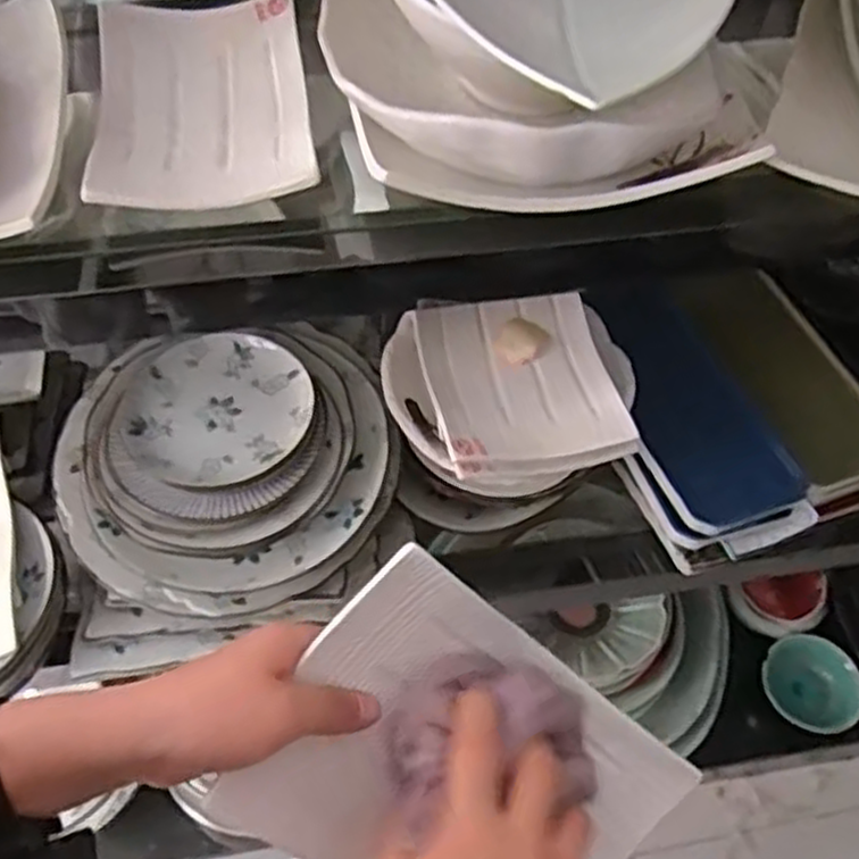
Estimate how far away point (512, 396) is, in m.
0.678
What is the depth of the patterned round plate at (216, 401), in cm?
69.9
